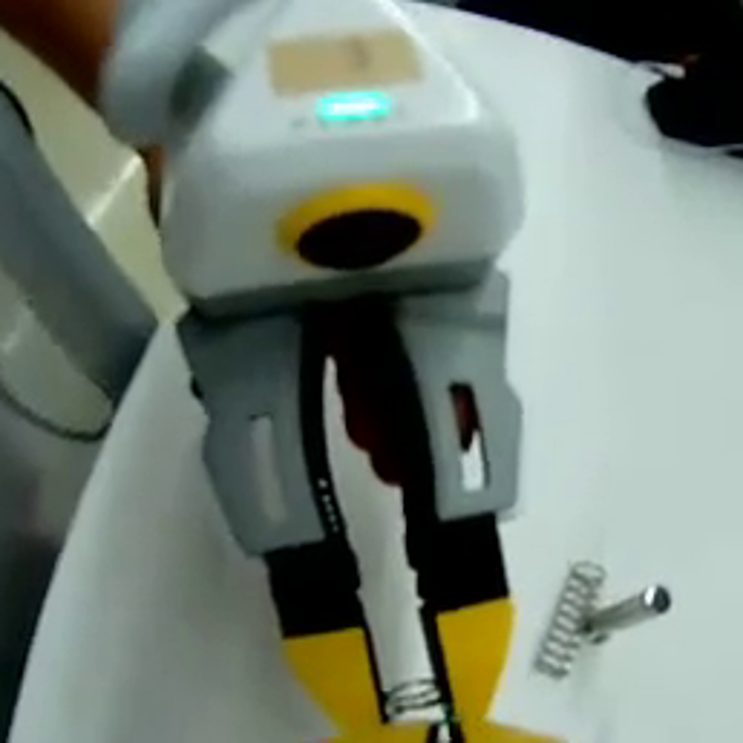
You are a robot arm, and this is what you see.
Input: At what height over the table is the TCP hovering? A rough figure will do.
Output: approx. 5 inches
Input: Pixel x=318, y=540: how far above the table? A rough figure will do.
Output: approx. 4 inches
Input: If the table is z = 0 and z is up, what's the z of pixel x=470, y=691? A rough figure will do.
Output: approx. 4 inches
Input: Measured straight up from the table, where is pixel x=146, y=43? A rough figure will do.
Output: approx. 8 inches
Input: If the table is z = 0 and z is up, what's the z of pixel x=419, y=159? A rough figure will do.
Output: approx. 8 inches
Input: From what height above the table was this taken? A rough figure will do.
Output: approx. 10 inches
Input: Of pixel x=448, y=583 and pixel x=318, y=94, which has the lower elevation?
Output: pixel x=448, y=583
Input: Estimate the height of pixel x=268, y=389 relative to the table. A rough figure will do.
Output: approx. 5 inches
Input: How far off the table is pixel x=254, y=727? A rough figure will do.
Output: approx. 0 inches
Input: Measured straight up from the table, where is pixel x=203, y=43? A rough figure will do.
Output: approx. 8 inches
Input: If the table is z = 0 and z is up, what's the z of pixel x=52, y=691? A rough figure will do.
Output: approx. 0 inches
